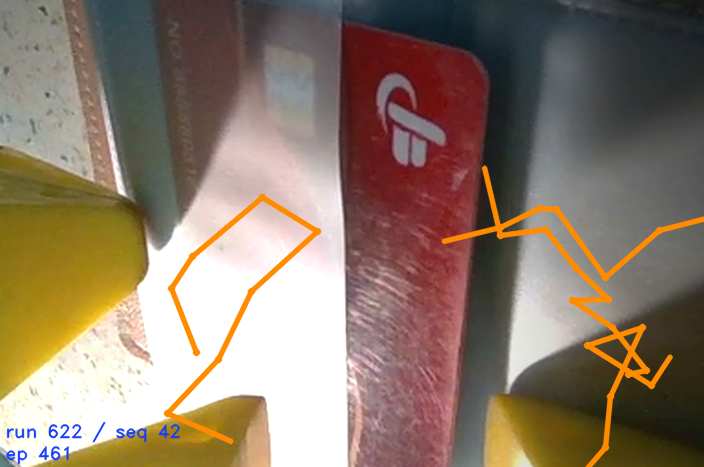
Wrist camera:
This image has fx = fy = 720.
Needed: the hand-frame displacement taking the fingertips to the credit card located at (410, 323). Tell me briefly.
Estimate: 0.4 centimetres to the right, 1.2 centimetres up and 0.7 centimetres forward.
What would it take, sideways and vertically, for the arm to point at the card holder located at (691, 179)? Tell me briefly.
Shift it 3.1 centimetres to the right and 3.9 centimetres up.
